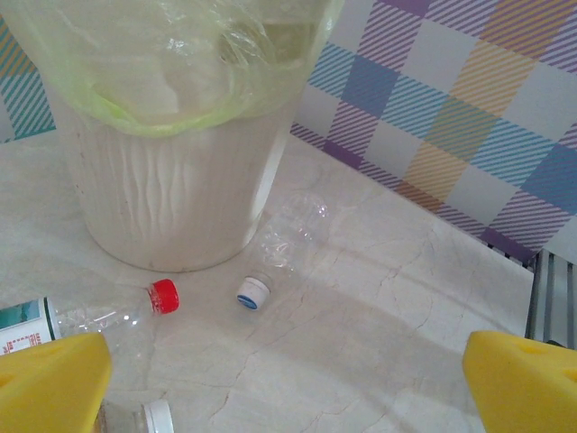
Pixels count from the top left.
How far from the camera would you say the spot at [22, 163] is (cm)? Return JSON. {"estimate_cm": 47.1}
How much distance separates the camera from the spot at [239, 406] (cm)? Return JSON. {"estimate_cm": 31.1}
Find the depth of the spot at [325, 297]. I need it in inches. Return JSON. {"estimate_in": 16.6}
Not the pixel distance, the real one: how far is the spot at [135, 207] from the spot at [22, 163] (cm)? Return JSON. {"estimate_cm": 27.3}
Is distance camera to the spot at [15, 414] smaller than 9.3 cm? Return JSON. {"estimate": true}
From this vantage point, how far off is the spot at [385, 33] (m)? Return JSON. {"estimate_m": 0.591}
